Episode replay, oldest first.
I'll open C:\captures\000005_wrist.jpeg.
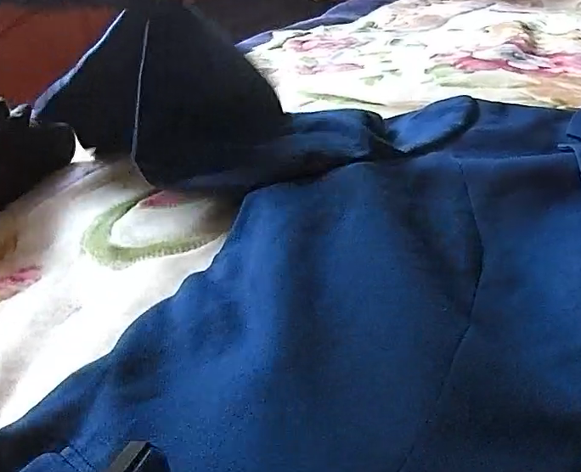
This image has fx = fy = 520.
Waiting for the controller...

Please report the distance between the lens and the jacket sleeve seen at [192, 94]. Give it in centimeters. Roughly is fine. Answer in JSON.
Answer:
{"value_cm": 33}
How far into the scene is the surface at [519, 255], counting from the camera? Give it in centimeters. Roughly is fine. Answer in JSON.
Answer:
{"value_cm": 24}
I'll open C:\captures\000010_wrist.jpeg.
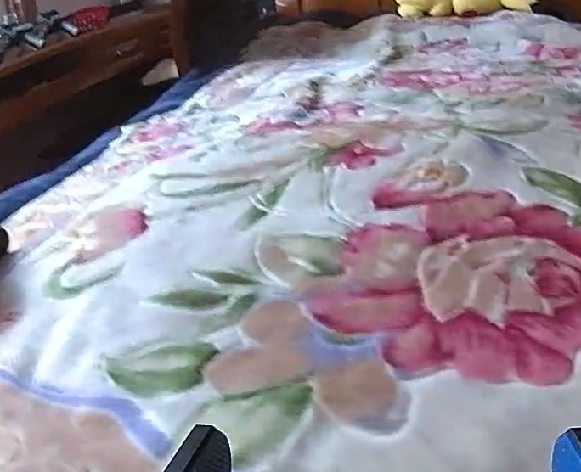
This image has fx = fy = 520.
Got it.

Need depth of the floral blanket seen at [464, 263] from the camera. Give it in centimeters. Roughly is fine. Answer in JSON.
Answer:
{"value_cm": 43}
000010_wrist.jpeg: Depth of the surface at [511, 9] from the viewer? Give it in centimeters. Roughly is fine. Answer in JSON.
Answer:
{"value_cm": 149}
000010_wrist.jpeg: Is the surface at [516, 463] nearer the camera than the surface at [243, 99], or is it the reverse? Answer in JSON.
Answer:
{"value": "surface at [516, 463]"}
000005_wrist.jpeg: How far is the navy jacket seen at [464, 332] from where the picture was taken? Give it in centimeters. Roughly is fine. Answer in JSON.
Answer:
{"value_cm": 20}
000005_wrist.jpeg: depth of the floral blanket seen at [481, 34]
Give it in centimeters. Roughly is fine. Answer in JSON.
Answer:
{"value_cm": 75}
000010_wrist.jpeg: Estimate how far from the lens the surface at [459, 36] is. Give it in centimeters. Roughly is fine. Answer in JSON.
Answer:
{"value_cm": 133}
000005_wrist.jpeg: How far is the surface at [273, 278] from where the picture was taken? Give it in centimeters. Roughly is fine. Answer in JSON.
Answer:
{"value_cm": 24}
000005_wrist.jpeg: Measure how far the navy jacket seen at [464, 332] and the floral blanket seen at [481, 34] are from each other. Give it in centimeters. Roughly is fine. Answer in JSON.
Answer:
{"value_cm": 69}
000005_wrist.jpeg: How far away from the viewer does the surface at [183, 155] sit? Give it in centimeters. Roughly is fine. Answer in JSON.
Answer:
{"value_cm": 34}
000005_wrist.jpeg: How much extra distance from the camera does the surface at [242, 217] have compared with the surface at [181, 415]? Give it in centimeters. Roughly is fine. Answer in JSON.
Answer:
{"value_cm": 11}
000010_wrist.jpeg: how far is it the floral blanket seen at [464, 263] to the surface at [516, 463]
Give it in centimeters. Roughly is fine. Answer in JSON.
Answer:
{"value_cm": 21}
